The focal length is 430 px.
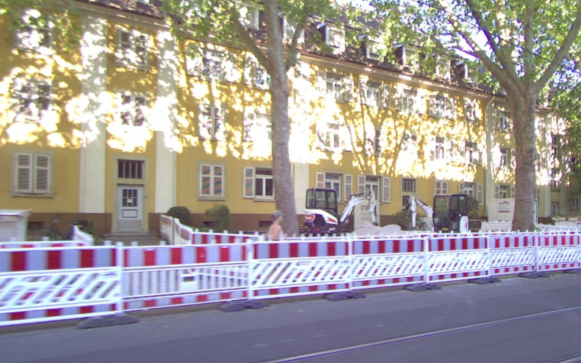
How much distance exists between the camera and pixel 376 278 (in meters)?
8.65

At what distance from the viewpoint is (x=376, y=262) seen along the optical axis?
10477mm

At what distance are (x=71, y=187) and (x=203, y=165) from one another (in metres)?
5.99

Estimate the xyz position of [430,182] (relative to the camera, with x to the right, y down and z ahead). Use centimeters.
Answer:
(972, 8, 2987)

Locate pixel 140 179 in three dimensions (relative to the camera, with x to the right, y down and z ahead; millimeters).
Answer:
(-7027, -71, 20716)

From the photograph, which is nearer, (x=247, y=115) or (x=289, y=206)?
(x=289, y=206)

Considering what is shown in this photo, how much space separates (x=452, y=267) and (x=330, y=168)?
14.6m

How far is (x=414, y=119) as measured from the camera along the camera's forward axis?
29.5 meters

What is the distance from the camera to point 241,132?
76.7 feet

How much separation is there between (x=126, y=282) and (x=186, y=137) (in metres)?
16.2

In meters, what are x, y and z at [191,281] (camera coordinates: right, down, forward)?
(-1.57, 1.53, 6.90)

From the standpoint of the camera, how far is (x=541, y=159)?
37.0m

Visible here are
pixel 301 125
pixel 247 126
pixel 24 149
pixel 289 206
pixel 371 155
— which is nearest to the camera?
pixel 289 206

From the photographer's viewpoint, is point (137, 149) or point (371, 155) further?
point (371, 155)

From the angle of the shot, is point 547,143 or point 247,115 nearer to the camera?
point 247,115

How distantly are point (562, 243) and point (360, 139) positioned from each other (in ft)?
53.0

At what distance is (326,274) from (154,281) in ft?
14.0

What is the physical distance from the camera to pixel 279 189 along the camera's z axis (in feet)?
37.6

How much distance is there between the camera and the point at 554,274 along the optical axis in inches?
427

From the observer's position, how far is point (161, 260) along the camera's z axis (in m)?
6.72

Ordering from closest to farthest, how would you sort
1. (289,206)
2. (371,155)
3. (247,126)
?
(289,206)
(247,126)
(371,155)

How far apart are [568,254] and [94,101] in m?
19.2

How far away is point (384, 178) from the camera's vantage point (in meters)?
27.9
